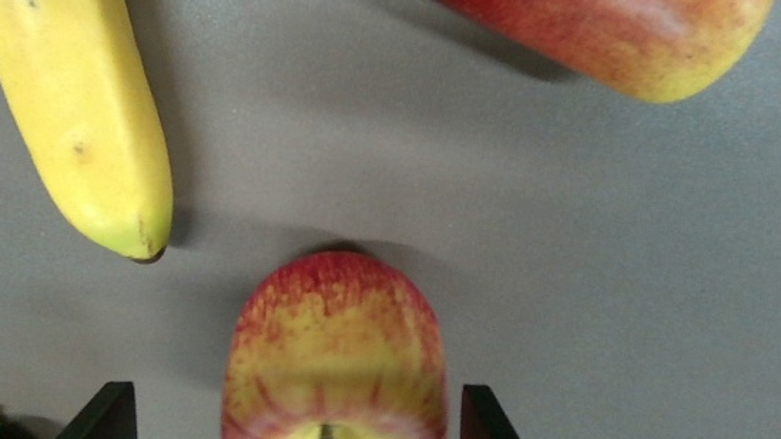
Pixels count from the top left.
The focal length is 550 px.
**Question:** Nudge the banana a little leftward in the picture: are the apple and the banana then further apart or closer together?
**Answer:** further apart

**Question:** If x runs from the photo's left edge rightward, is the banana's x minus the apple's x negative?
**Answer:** yes

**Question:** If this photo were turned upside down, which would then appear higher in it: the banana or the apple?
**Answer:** the apple

